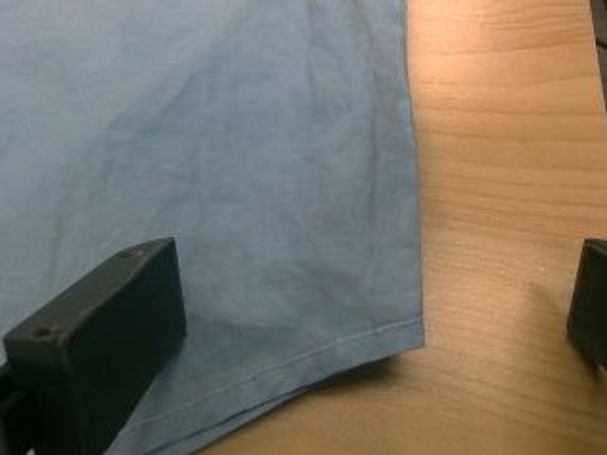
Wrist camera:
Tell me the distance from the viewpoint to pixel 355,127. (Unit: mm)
125 millimeters

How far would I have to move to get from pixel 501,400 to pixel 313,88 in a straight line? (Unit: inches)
4.1 inches

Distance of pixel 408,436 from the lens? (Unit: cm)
9.3 centimeters

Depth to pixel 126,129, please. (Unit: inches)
5.4 inches

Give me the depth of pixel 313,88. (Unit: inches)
5.3 inches

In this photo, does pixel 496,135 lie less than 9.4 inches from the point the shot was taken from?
yes

